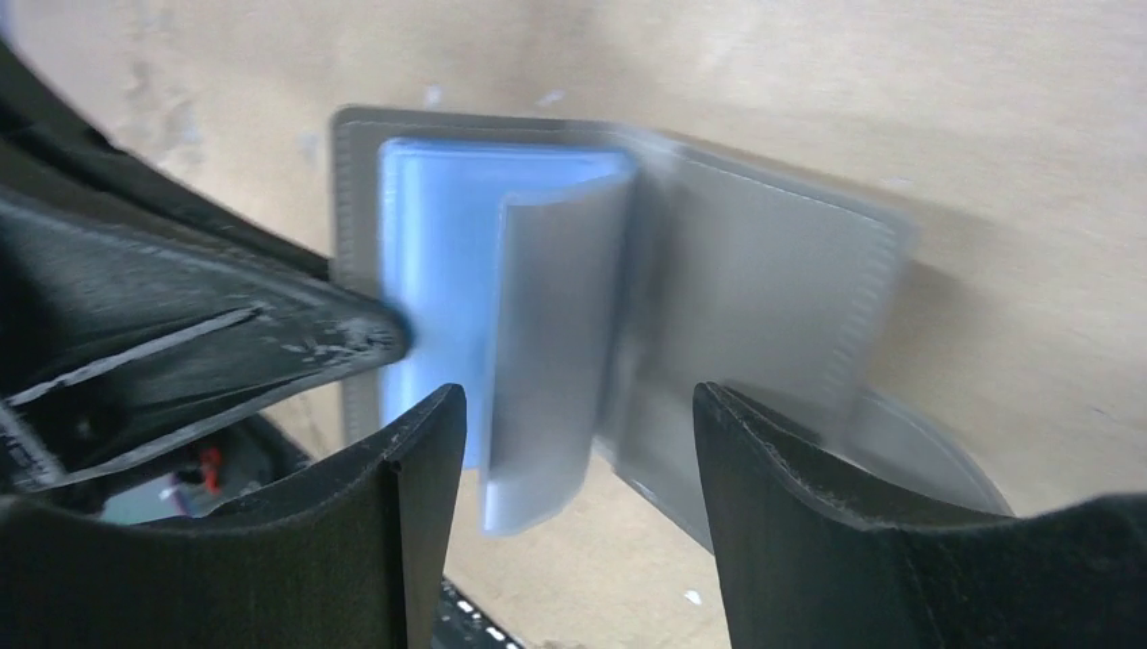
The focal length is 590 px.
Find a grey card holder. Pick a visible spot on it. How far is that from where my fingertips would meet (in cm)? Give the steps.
Where the fingertips would meet: at (578, 394), depth ~ 15.0 cm
Grey card holder: at (762, 257), depth ~ 15.9 cm
Ahead = object depth - fingertip depth = 15.9 - 15.0 = 0.9 cm
Right of the fingertips ~ 5.0 cm
Down from the fingertips ~ -3.6 cm
Straight-line distance = sqrt(ahead**2 + right**2 + down**2) = sqrt(0.9**2 + 5.0**2 + (-3.6)**2) = 6.2 cm
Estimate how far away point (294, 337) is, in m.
0.138
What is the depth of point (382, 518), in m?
0.087
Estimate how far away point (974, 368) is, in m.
0.148
